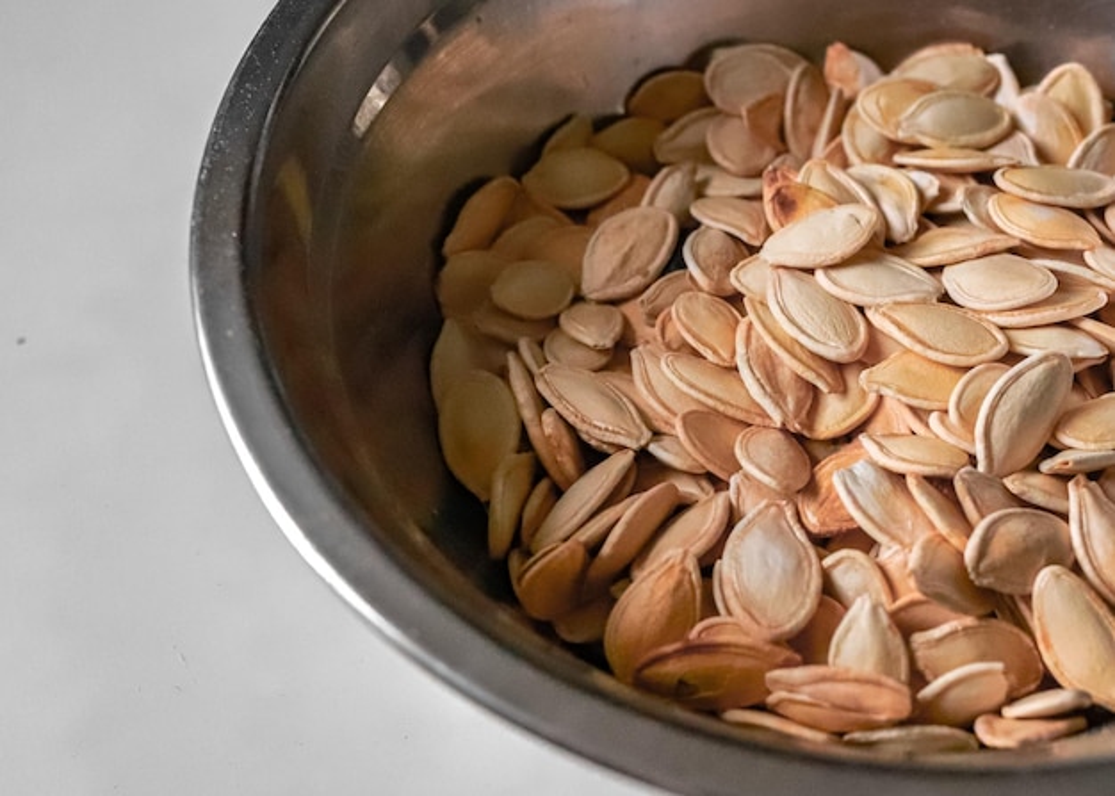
[INFO] width of the pumpkin seed at x=770, y=572 in scene (m): 0.012
[INFO] object length the tan pumpkin seed at x=713, y=672 (m): 0.019
[INFO] the tan pumpkin seed at x=713, y=672 depth (from camera) (m): 0.217
[INFO] depth of the pumpkin seed at x=770, y=572 (m): 0.230
